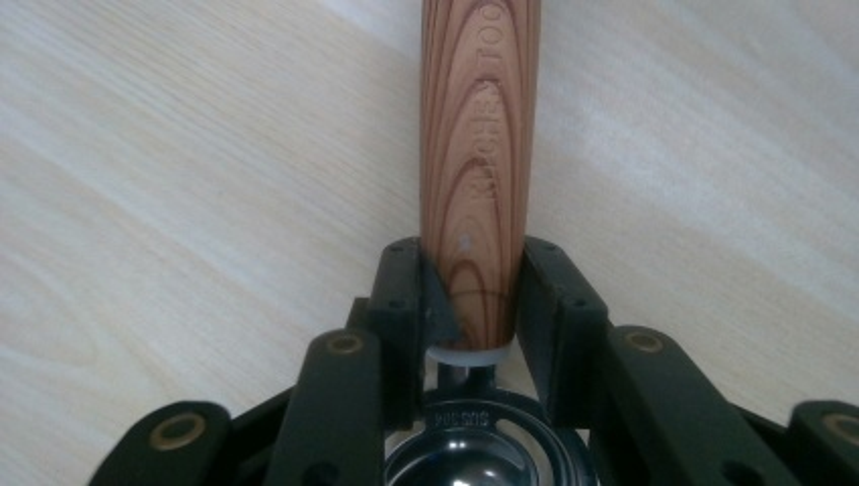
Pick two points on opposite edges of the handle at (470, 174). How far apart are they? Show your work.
Actual span ≈ 2.1 cm
Edges: (423, 173), (528, 177)
Span in pixels = √((528 − 423)² + (177 − 173)²) = 105 px
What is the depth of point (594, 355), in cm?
7.5
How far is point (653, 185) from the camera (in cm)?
11.7
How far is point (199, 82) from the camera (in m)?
0.127
